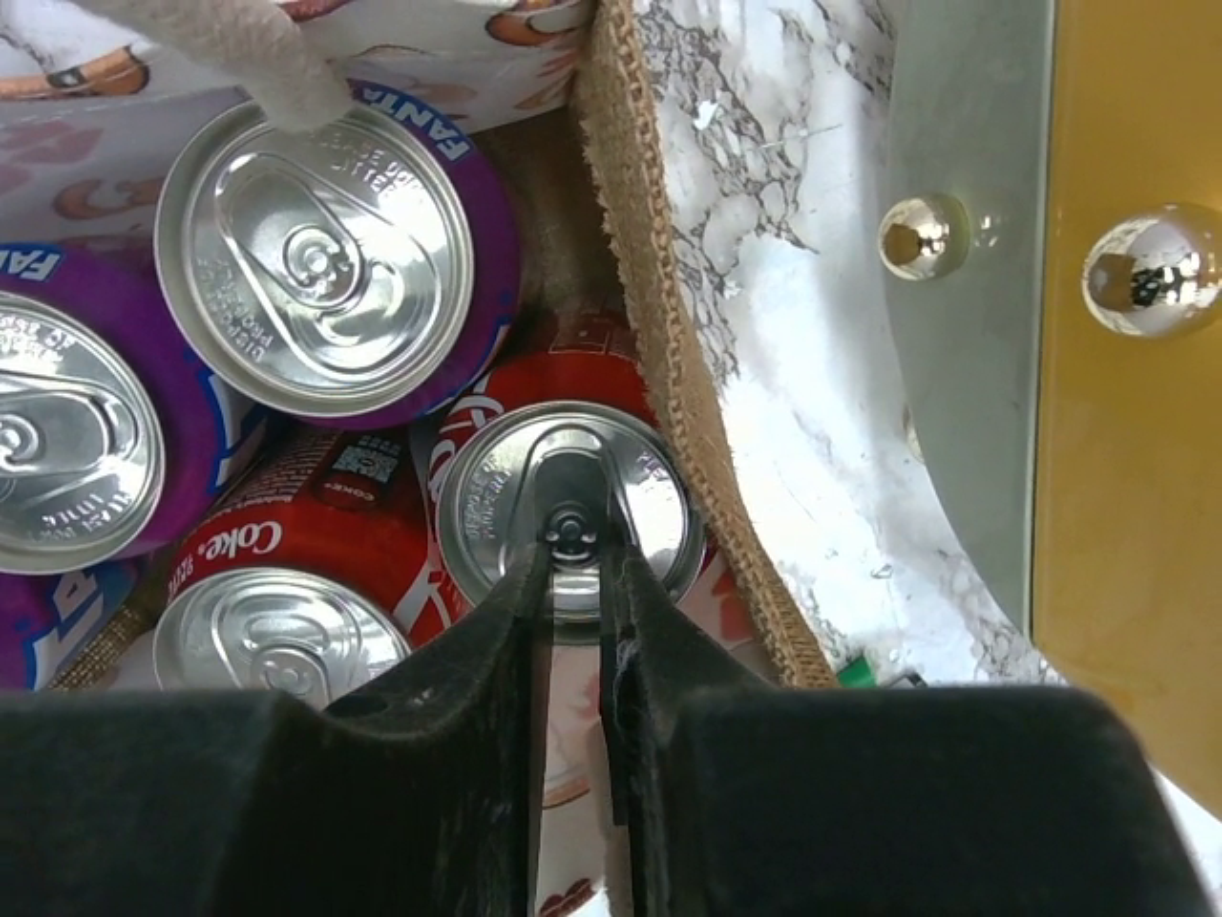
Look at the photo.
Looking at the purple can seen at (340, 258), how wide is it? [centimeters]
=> 6.1
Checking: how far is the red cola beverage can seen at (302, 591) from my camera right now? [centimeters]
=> 14.6
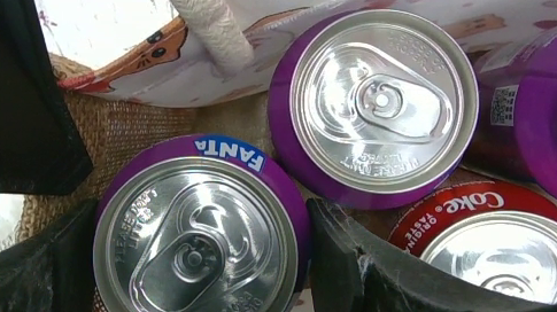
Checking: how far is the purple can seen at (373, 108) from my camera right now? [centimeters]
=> 13.2
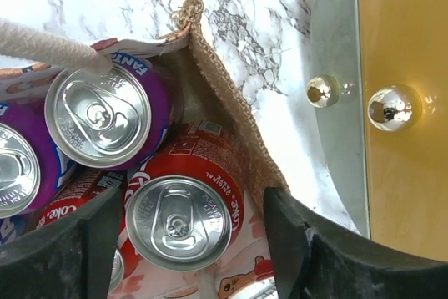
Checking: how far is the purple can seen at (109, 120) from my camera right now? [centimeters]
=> 16.1
